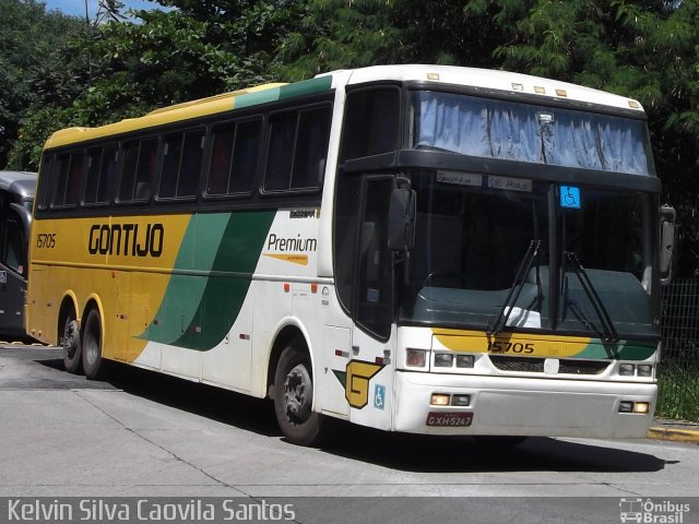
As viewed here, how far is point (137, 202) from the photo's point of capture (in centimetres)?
1561

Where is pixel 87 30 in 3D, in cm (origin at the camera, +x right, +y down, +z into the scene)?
(-742, -658, 3388)

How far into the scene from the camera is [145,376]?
1827 cm

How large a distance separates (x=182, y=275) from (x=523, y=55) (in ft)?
18.8

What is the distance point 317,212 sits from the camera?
11.1 m

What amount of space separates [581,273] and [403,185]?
72.2 inches

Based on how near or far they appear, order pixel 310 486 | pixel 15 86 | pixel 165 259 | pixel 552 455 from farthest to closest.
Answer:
1. pixel 15 86
2. pixel 165 259
3. pixel 552 455
4. pixel 310 486

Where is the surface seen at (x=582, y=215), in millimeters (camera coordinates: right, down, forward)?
(2029, -404, 10398)

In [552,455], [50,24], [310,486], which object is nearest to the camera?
[310,486]

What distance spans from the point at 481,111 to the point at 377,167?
1040 millimetres

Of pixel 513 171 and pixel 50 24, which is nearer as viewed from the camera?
pixel 513 171

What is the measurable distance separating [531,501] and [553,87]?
3.88 metres

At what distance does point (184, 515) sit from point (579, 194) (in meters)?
4.54

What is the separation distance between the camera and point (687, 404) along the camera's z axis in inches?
591

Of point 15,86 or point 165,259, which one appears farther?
point 15,86

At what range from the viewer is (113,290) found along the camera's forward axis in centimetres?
1619

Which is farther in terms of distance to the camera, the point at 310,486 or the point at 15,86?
the point at 15,86

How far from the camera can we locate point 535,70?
53.0 ft

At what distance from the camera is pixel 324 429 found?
11.1m

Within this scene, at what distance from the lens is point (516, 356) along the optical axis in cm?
999

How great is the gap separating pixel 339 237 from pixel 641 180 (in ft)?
9.07

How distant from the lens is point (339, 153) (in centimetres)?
1080

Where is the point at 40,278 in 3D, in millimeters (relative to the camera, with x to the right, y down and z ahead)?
(-4911, 269, 19016)
